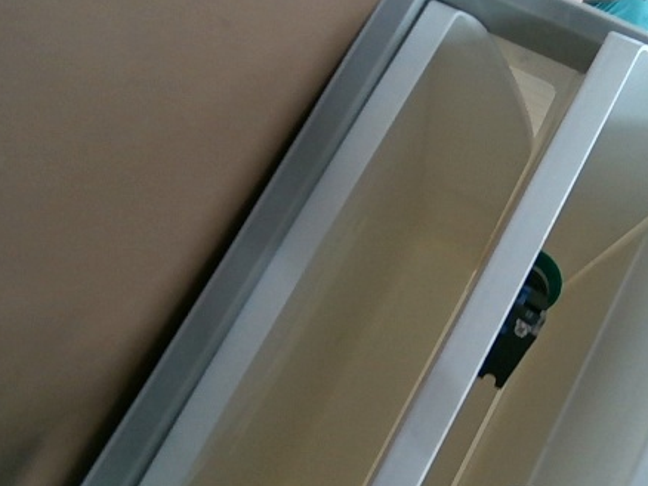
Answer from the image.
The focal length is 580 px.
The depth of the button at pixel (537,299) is 0.230 metres.
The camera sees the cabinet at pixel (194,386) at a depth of 0.187 metres.
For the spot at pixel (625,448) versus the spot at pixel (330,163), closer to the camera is the spot at pixel (625,448).
